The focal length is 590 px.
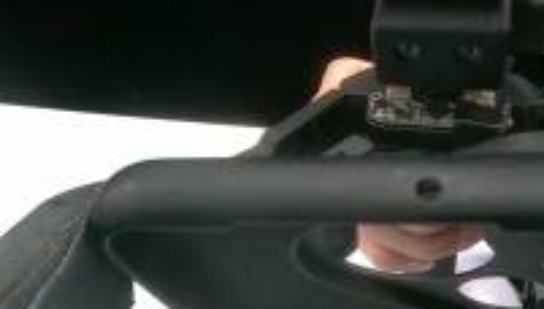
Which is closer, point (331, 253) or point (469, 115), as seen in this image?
point (331, 253)

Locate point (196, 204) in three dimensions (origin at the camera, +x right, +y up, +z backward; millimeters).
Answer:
(-10, -7, -80)

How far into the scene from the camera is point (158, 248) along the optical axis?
85 millimetres

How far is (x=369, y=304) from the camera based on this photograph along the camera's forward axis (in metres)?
0.105

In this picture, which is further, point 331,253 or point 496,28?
point 496,28

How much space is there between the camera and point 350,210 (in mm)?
75

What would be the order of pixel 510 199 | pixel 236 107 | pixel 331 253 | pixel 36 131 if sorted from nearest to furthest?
pixel 510 199 < pixel 331 253 < pixel 36 131 < pixel 236 107

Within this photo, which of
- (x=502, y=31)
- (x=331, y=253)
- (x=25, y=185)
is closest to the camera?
(x=331, y=253)

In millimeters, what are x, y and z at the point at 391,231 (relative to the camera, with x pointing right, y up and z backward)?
(45, -29, -215)

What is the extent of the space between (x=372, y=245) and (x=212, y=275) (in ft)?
0.473

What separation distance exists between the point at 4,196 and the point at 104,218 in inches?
13.26

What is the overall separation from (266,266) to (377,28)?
0.348 feet

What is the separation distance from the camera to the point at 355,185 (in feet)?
0.247

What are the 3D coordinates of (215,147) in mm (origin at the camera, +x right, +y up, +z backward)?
(-44, 5, -472)

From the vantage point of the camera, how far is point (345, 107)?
0.694ft

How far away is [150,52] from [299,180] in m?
1.036

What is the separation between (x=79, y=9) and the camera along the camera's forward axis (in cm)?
106.7

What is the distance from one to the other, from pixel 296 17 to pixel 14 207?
68.5 centimetres

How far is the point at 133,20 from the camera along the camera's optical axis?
105.3cm

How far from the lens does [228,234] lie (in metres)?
0.083

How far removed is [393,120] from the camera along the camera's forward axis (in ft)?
0.652

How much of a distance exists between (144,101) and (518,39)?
985 millimetres

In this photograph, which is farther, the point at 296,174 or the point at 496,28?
the point at 496,28
